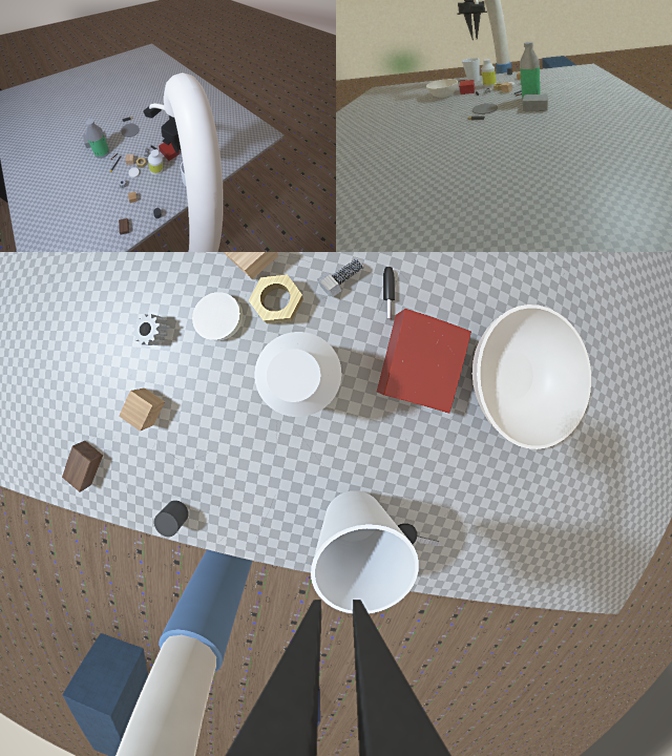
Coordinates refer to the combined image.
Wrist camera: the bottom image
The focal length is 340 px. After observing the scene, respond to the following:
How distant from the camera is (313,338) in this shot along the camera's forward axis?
19.6 cm

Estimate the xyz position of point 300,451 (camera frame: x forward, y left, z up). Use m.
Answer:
(0.311, 0.034, 0.048)

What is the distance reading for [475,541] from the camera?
0.358 m

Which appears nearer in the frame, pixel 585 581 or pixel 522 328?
pixel 522 328

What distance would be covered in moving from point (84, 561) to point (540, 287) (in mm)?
1869

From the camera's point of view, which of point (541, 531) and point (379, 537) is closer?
point (379, 537)

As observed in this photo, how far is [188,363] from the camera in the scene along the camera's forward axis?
272 mm

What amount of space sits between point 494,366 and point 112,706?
1.854 meters

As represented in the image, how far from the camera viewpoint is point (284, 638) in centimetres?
152.6

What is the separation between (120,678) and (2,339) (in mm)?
1685

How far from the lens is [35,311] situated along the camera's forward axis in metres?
0.227

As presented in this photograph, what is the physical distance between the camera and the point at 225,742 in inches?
77.71

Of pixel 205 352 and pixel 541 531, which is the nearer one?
pixel 205 352

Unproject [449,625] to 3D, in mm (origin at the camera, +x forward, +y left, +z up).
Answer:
(1546, -567, -603)

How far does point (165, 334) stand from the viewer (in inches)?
9.95

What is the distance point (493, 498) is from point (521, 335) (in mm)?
172

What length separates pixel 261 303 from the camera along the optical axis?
24.3 cm
